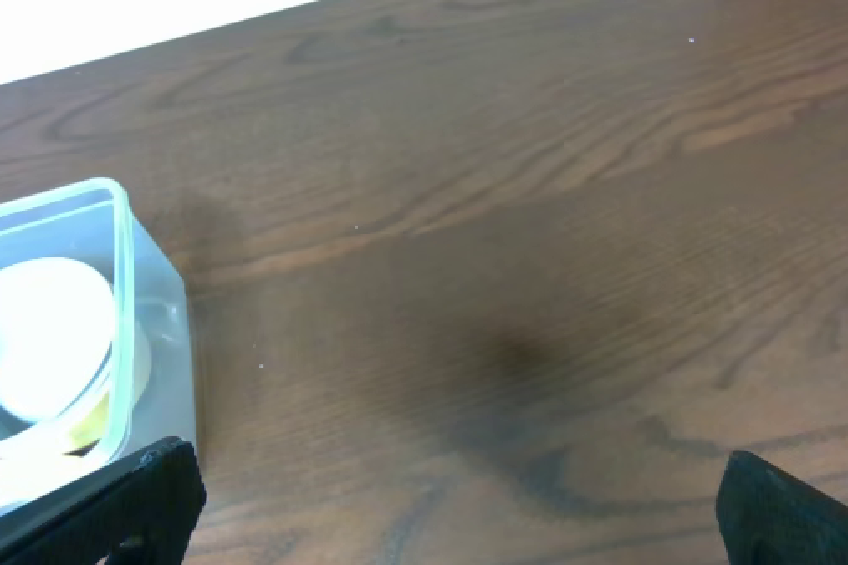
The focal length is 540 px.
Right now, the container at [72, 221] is 34 cm from the gripper tips.
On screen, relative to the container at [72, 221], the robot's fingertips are lower.
